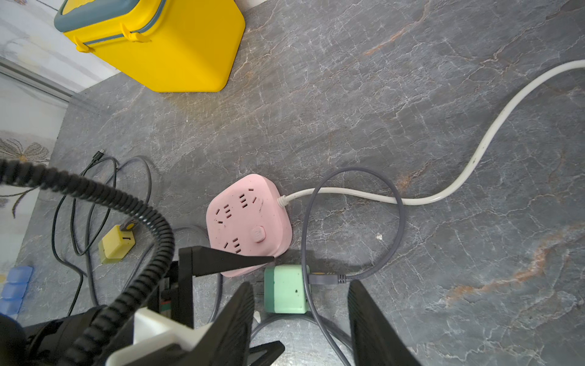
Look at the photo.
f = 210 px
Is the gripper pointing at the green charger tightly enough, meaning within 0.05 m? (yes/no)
no
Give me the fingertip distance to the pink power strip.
0.153 m
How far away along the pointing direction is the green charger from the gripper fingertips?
0.070 m
